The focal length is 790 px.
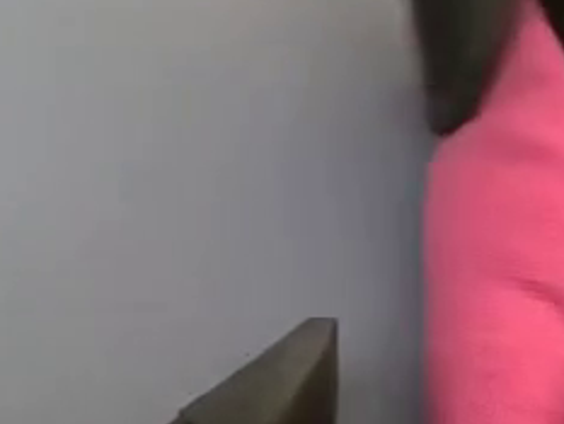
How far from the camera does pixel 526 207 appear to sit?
0.503 ft

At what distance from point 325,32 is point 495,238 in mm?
57

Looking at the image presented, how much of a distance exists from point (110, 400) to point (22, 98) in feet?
0.20

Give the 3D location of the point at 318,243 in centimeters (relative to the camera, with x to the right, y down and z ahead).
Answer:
(0.7, 0.5, 13.4)

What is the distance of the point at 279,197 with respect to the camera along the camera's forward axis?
0.14 m

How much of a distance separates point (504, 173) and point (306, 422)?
0.09 metres

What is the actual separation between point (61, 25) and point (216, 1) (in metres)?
0.03

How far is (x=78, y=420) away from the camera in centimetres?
11.3

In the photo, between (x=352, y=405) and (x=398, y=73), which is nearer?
(x=352, y=405)

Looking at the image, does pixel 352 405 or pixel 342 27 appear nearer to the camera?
pixel 352 405

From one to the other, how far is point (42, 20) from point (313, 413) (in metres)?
0.11

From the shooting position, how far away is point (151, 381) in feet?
0.38

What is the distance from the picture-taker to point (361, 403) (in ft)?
0.38

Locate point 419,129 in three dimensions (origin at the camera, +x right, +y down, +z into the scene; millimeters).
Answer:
(27, -16, 152)

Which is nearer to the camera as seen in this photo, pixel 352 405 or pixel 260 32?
pixel 352 405

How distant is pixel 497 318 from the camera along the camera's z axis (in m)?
0.14

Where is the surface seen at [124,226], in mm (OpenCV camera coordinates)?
(-25, 2, 133)

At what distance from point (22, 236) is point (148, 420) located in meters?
0.04

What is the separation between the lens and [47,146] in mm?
143

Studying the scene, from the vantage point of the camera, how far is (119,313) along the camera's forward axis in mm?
123

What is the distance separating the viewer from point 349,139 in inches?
5.87
